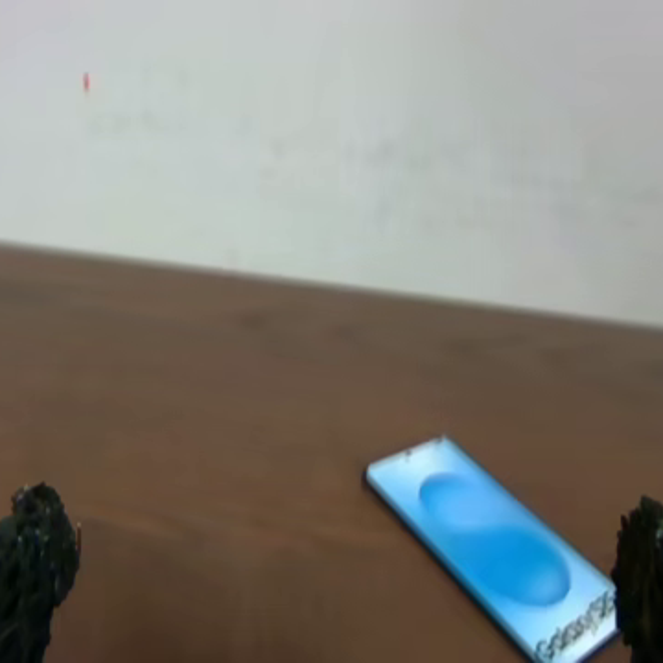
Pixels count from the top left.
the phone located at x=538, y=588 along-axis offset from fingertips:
16 centimeters.
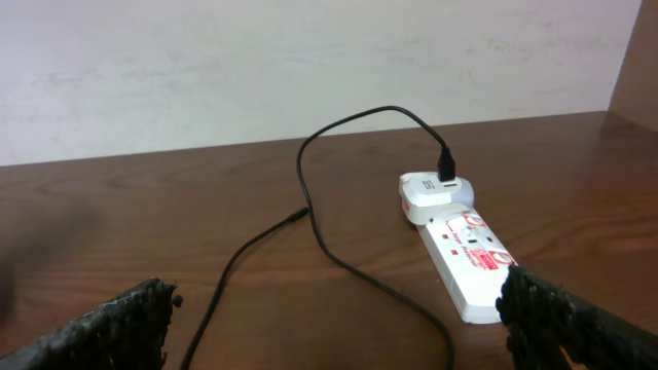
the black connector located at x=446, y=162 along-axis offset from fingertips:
26 centimeters.
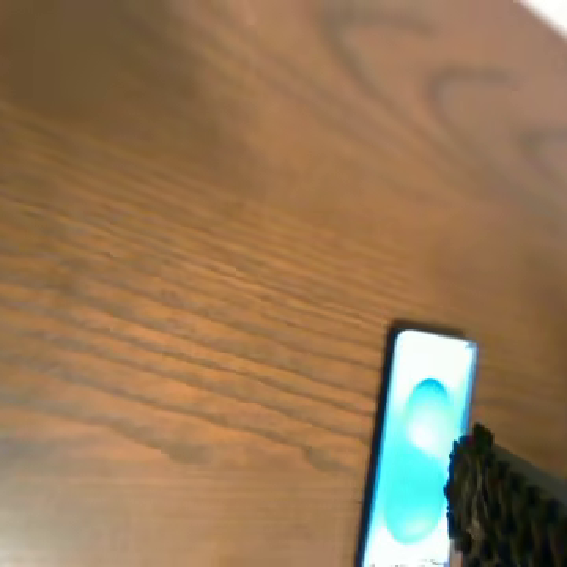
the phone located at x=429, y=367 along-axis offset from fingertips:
19 centimeters.
